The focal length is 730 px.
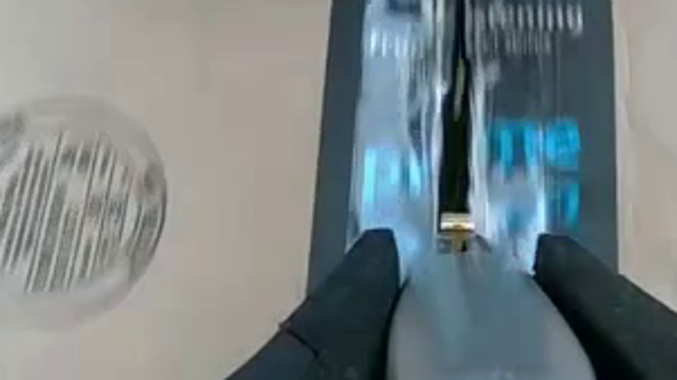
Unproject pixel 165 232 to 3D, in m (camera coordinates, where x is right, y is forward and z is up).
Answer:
(-0.038, 0.168, -0.009)

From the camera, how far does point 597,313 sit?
0.250 feet

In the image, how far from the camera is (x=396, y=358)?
74 mm

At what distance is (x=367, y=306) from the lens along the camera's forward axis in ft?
0.264

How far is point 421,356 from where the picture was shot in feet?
0.235

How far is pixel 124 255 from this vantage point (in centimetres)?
16.7

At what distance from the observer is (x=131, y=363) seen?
0.160 metres

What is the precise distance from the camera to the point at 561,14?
0.182m

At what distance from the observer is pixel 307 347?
71mm

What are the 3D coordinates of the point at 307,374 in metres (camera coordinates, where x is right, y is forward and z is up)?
(-0.003, 0.066, -0.016)

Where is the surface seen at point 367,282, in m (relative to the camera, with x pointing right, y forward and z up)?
(0.004, 0.087, -0.011)

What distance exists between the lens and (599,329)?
2.88 inches
